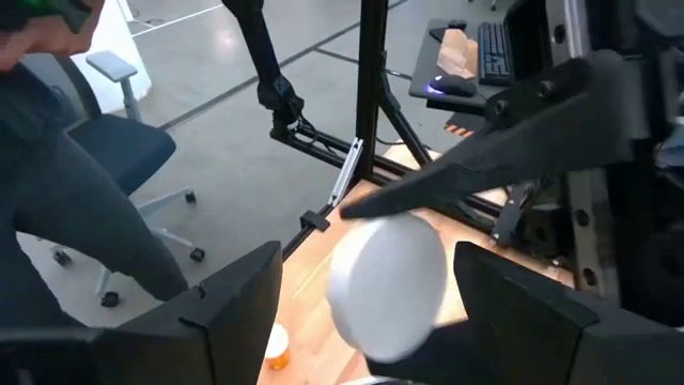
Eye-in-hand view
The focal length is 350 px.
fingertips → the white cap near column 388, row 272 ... 0.015 metres
